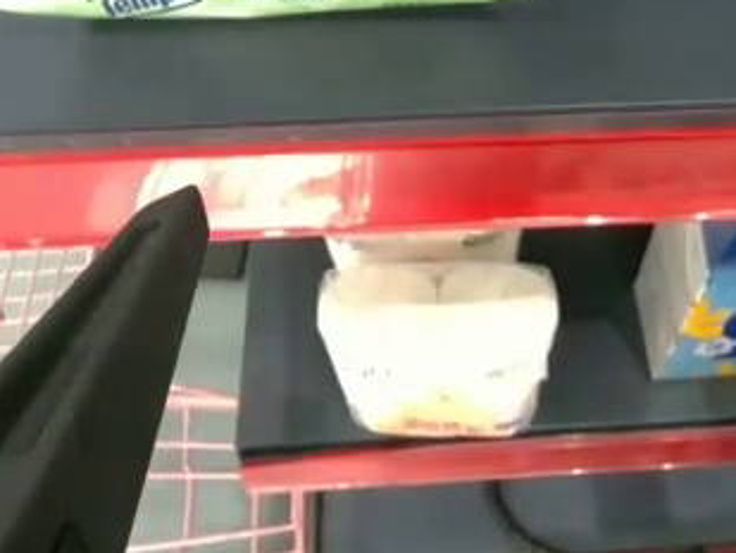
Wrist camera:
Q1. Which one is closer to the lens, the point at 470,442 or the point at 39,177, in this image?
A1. the point at 39,177

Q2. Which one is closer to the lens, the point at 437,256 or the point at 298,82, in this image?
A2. the point at 298,82

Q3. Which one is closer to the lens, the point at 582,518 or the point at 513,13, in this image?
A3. the point at 513,13

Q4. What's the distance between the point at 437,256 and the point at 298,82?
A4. 11.5 inches

